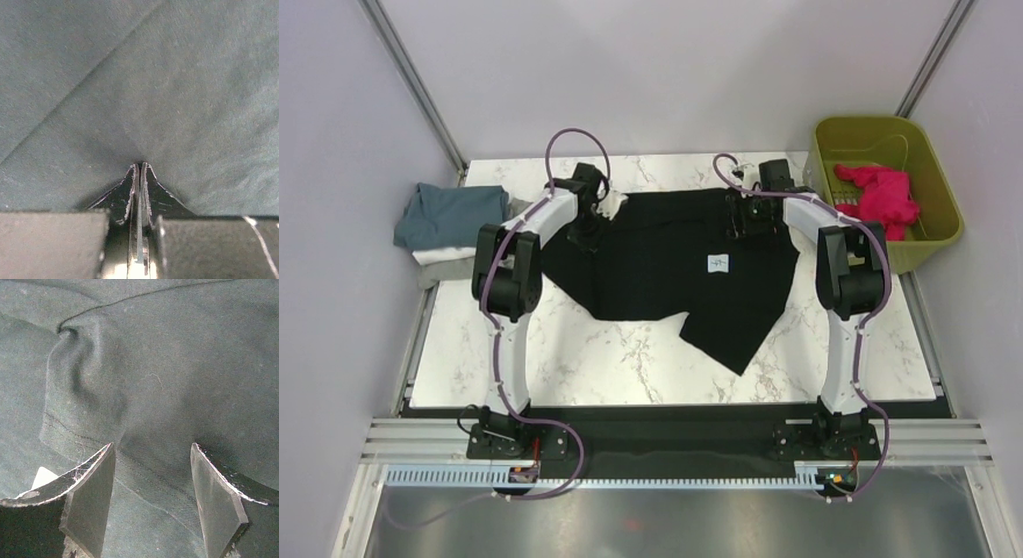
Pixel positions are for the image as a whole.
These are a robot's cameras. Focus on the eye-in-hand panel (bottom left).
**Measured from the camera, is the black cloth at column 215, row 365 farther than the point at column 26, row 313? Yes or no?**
No

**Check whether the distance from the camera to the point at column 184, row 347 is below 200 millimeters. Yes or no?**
Yes

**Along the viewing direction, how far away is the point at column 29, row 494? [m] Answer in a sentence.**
The z-distance from the camera to the point at column 29, row 494 is 0.077 meters.

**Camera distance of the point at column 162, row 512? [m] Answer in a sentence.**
The point at column 162, row 512 sits 0.168 meters from the camera.

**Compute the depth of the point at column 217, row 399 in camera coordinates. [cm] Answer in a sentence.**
From where the picture was taken, the point at column 217, row 399 is about 14.0 centimeters away.

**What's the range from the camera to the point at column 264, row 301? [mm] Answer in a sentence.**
The point at column 264, row 301 lies at roughly 121 millimeters from the camera.

